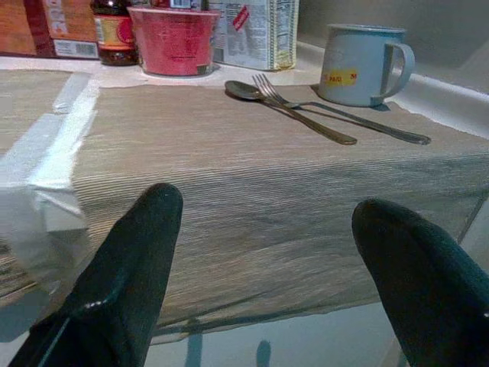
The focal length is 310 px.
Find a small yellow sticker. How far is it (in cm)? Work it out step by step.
Pixel: (335, 78)
Edge pixels: (325, 77), (357, 77)
Span in pixels = 357 - 325 = 32 px
True span ≈ 3.6 cm
Distance = focal length × true span / span in pixels = 310 × 3.6 / 32 = 34.9 cm
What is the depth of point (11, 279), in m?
0.196
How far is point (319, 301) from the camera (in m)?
0.317
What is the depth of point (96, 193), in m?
0.180
